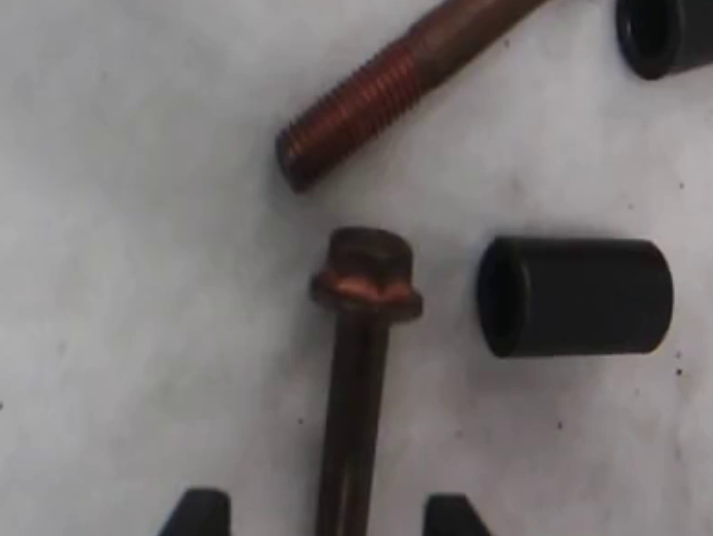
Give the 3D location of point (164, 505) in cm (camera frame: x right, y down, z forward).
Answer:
(-3.1, 3.8, 14.4)

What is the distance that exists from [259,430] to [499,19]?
0.250 feet

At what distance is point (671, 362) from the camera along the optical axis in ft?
0.574

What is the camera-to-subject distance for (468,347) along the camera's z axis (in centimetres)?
15.9

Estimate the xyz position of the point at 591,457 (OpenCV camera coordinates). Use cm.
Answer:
(4.4, 3.6, 17.2)

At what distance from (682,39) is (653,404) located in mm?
67

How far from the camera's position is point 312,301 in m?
0.148

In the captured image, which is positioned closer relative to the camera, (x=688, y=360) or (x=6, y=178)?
(x=6, y=178)

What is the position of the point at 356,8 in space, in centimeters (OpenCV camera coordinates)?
(0.0, -4.1, 14.4)

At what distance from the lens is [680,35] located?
15.4 centimetres

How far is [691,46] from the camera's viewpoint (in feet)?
0.511

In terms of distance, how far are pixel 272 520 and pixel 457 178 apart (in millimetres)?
65

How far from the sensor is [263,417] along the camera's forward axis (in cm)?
14.7

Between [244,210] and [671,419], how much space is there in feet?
0.308

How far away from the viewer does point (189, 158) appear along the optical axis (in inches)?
5.44

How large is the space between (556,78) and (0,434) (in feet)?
0.351

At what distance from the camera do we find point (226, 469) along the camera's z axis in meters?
0.146

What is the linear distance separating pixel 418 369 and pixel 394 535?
3.0 cm

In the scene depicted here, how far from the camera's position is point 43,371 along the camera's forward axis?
13.4 cm
